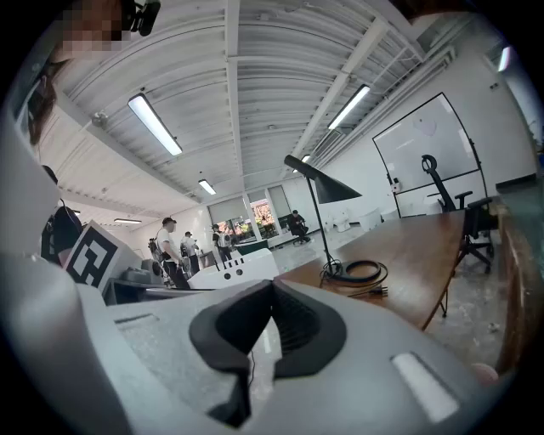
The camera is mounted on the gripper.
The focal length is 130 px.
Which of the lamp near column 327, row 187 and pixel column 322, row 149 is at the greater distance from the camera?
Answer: pixel column 322, row 149
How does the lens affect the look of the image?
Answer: Fisheye distortion with dark corners
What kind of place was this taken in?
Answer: A large indoor workspace with white walls
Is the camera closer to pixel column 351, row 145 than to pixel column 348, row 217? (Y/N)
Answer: Y
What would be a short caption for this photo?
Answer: Gripper facing a desk lamp on a table
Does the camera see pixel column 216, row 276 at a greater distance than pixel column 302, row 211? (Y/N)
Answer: N
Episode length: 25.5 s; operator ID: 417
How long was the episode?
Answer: 25.5 s
